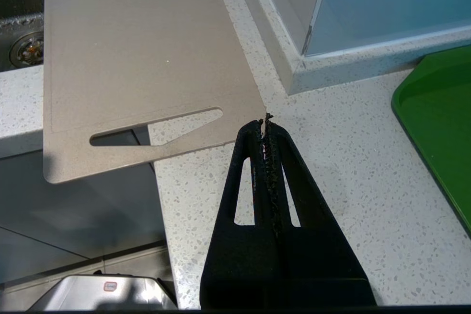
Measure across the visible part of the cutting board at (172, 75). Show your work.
Real size: about 26.1 cm
Edges: (44, 75), (252, 75)
Size in pixels = 252 - 44 = 208 px
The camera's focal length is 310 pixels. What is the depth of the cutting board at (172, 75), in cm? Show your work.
Distance from the camera = focal length * real size / size in pixels = 310 * 26.1 / 208 = 38.9 cm
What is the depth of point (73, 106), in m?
0.367
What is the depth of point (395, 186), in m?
0.324
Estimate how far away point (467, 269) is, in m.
0.285
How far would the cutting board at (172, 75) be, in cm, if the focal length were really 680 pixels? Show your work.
Distance from the camera = focal length * real size / size in pixels = 680 * 26.1 / 208 = 85.3 cm
